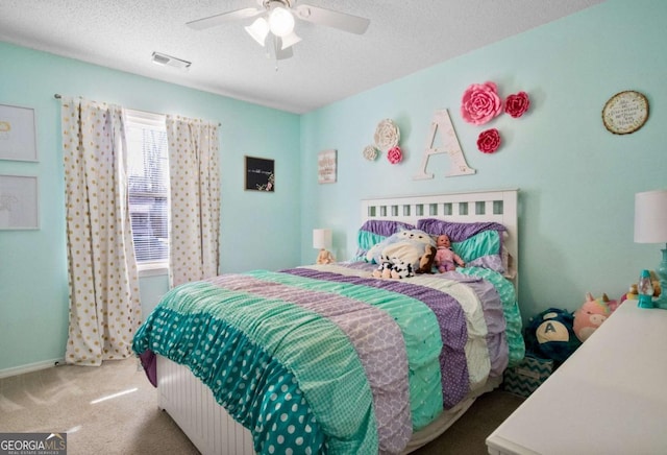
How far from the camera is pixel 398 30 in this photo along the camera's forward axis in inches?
96.7

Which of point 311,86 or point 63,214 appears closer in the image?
point 63,214

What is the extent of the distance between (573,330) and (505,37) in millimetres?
2159

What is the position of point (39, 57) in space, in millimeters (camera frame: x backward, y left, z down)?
(-2693, 2355, -1355)

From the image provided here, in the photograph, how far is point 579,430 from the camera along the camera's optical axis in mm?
658

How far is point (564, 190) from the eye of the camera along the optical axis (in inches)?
92.1

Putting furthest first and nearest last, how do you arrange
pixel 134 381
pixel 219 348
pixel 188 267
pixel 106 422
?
pixel 188 267 > pixel 134 381 > pixel 106 422 > pixel 219 348

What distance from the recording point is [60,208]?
280 centimetres

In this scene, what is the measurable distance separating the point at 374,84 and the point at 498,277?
2274 millimetres

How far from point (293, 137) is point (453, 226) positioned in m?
2.52

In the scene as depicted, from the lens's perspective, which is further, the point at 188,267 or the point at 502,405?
the point at 188,267

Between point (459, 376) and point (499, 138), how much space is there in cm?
187

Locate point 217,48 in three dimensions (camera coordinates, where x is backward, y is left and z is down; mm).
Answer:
(-2688, 928, -1427)

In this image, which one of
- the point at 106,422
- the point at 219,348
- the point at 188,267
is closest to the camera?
the point at 219,348

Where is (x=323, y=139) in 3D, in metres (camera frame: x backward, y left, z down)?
(-4.15, 0.12, -1.09)

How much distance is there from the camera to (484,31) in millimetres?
2488

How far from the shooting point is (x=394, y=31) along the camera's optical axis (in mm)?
2471

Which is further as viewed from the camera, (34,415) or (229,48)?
(229,48)

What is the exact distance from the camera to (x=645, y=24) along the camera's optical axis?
79.9 inches

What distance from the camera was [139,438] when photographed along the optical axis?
71.9 inches

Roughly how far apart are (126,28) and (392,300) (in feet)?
8.54

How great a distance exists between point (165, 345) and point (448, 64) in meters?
3.04

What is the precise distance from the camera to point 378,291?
188 cm
